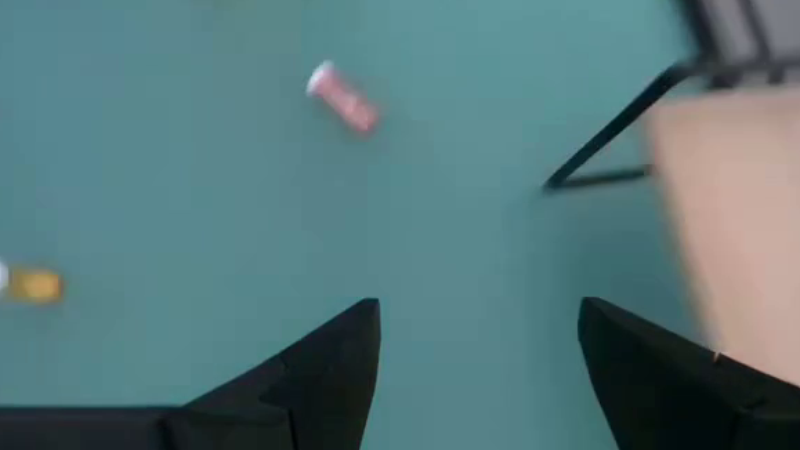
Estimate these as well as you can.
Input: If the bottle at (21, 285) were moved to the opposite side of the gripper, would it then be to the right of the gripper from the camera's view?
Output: yes
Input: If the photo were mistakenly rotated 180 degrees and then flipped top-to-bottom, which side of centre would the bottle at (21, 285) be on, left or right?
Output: right
